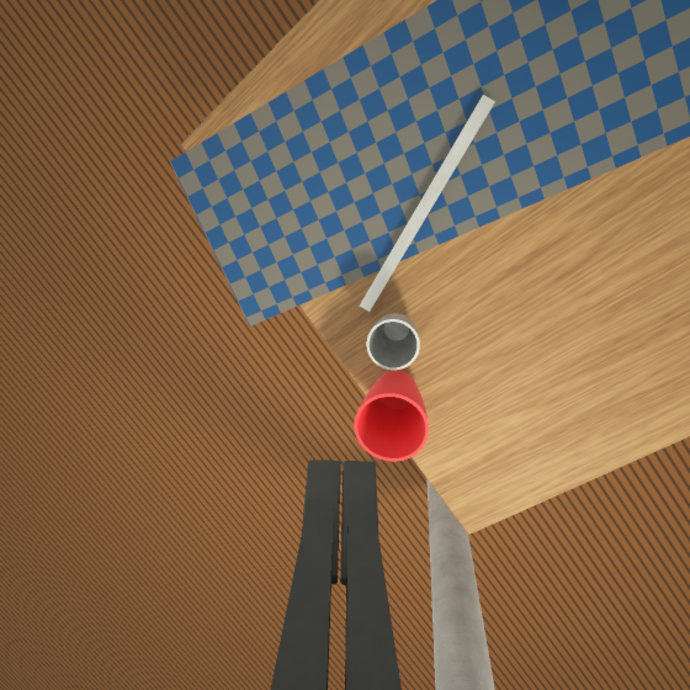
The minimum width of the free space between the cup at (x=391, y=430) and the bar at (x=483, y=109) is 0.08 m.
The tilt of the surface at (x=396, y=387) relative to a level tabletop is 86 deg.
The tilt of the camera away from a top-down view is 18 deg.
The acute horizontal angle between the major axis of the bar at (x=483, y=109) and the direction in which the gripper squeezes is 62 deg.
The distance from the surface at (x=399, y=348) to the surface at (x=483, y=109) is 0.25 m.
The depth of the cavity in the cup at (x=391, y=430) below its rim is 0.10 m.
